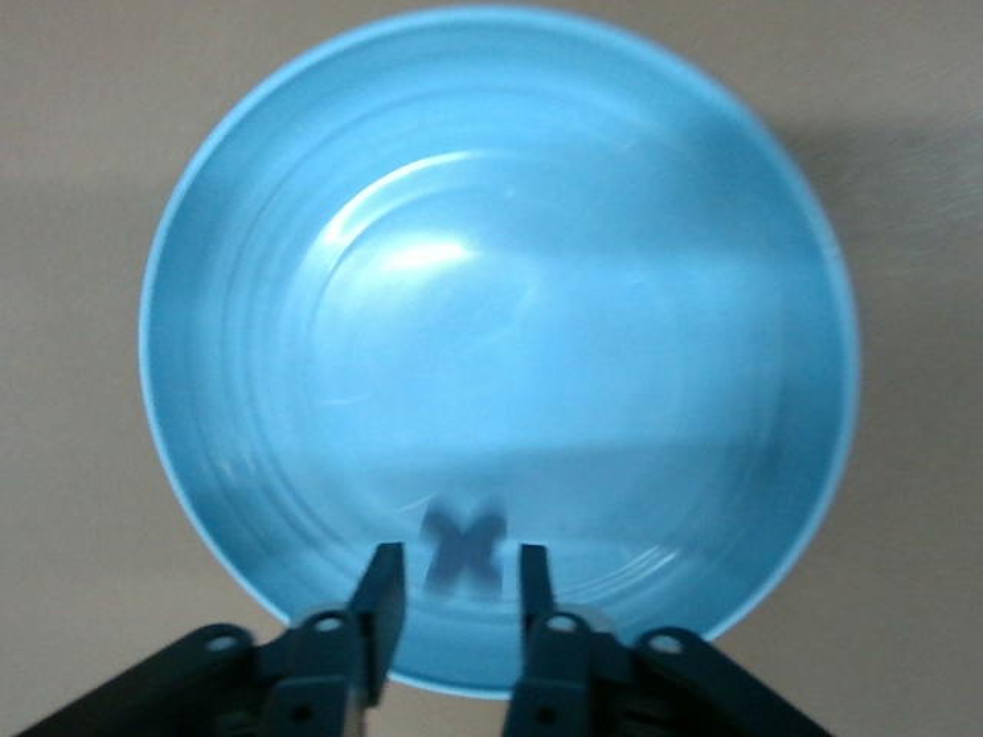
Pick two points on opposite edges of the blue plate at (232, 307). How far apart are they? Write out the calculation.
Actual size ~ 19.7 cm
Edge pixels: (155, 443), (836, 245)
Size in the image = sqrt((836 - 155)**2 + (443 - 245)**2) = 709 px
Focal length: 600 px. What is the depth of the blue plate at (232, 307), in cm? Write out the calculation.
Distance from the camera = focal length * actual size / size in the image = 600 * 19.7 / 709 = 16.7 cm
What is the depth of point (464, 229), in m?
0.172
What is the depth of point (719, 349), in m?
0.169
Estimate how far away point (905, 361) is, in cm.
17.3
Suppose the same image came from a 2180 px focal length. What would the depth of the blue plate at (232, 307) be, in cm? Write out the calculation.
Distance from the camera = focal length * actual size / size in the image = 2180 * 19.7 / 709 = 60.6 cm
